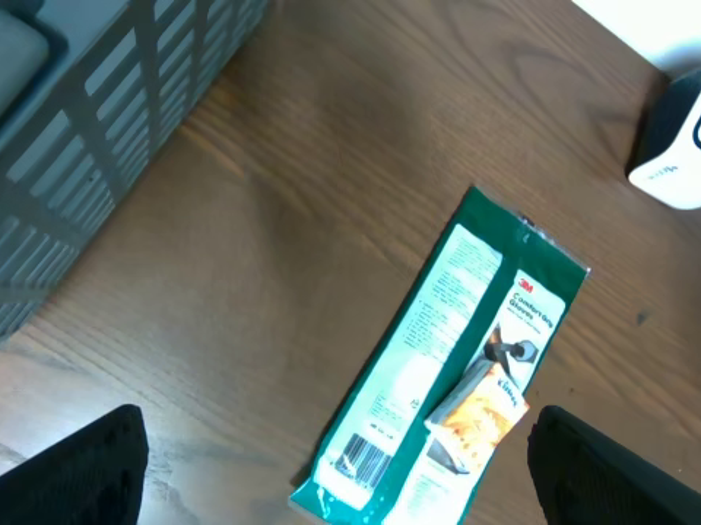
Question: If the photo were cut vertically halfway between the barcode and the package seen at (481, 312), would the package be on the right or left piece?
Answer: right

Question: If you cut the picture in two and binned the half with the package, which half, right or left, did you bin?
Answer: right

